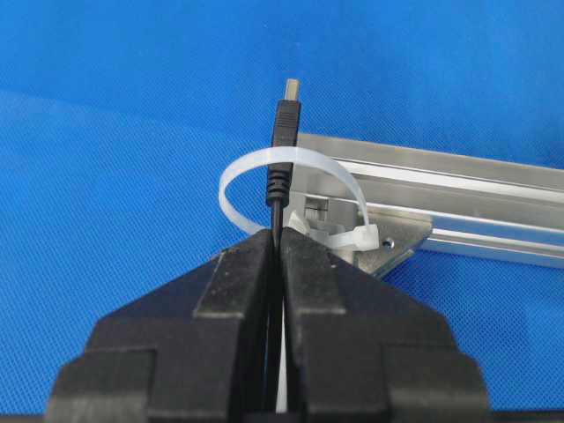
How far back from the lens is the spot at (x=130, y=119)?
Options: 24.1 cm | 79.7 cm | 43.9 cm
24.1 cm
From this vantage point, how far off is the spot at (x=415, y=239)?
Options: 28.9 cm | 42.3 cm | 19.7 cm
19.7 cm
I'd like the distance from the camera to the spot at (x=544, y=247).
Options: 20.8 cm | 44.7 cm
20.8 cm
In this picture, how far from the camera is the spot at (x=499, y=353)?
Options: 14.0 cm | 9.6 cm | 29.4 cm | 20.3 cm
20.3 cm
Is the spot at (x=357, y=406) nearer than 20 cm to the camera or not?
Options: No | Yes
Yes
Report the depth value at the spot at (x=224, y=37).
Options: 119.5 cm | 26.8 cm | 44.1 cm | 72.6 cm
26.8 cm
